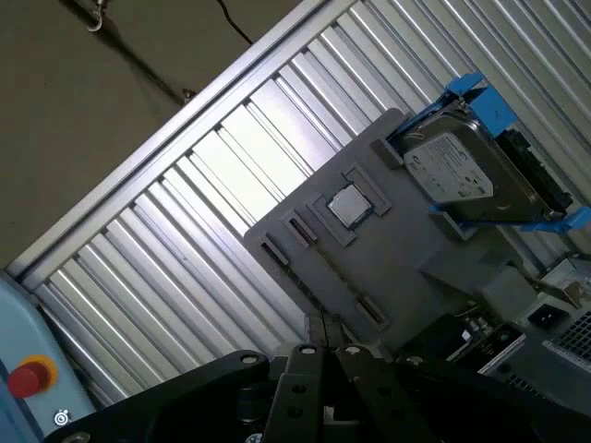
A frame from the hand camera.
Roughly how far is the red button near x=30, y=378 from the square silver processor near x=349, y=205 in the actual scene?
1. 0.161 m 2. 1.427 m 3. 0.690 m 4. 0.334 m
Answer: 4. 0.334 m
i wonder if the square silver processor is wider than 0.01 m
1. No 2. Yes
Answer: 2. Yes
